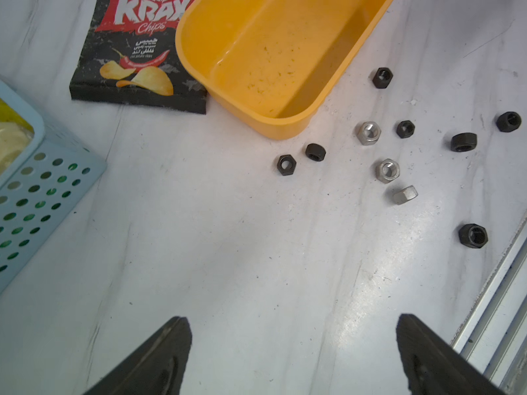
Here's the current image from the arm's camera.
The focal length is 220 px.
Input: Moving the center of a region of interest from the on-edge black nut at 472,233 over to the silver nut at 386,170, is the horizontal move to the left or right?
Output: left
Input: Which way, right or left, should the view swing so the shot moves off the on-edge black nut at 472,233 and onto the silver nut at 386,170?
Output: left
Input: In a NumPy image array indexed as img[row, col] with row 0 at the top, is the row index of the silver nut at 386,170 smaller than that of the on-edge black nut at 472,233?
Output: yes
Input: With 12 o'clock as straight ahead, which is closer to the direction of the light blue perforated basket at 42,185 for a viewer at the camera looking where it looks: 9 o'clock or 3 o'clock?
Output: 9 o'clock
